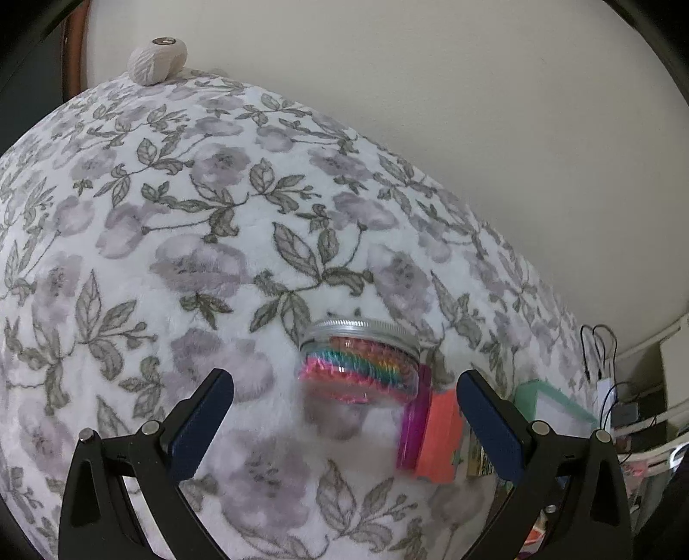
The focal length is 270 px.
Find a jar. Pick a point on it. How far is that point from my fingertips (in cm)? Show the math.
Where the fingertips would meet: at (342, 364), depth ≈ 13.1 cm
Jar: at (350, 360), depth ≈ 12.3 cm
Ahead = object depth − fingertip depth = 12.3 − 13.1 = -0.8 cm
Right of the fingertips ≈ 0.4 cm
Down from the fingertips ≈ -0.4 cm
Distance = √(ahead² + right² + down²) = √((-0.8)² + 0.4² + (-0.4)²) = 1.0 cm
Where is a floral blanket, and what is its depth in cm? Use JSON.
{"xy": [183, 222], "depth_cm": 18.4}
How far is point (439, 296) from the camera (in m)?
0.242
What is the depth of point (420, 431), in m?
0.165
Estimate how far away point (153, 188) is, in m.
0.185
